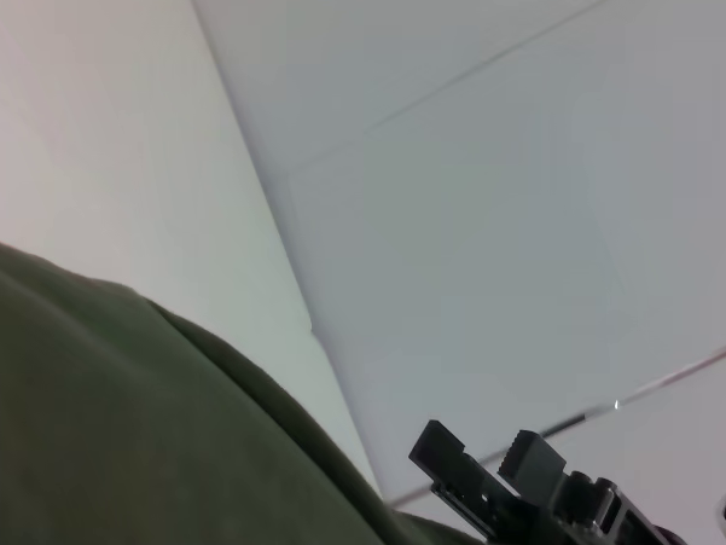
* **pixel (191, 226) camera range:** 541 millimetres
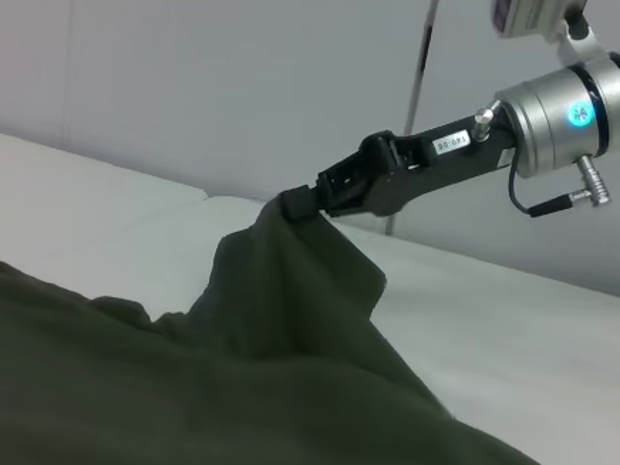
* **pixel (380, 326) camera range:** 615 millimetres
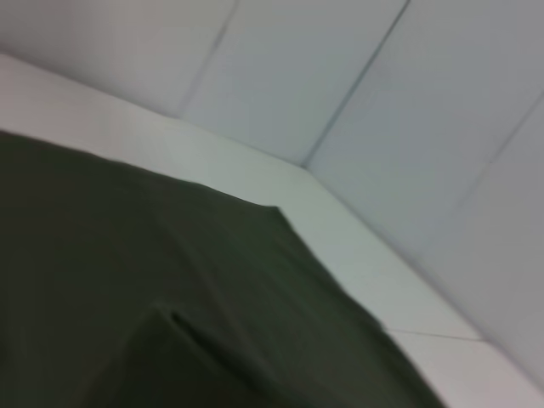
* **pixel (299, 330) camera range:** 532 millimetres
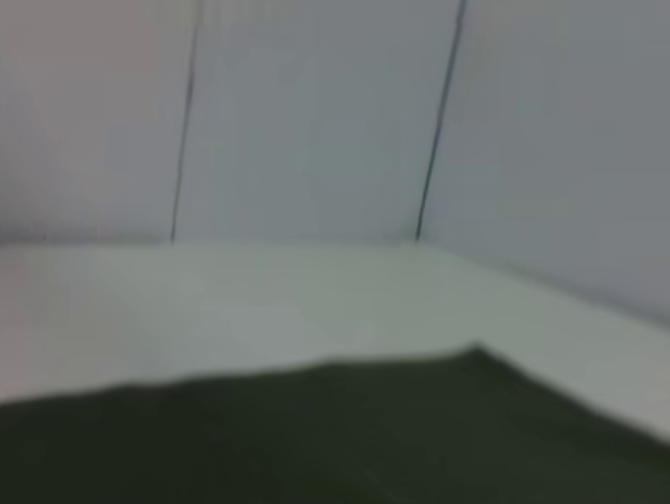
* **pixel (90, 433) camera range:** 524 millimetres
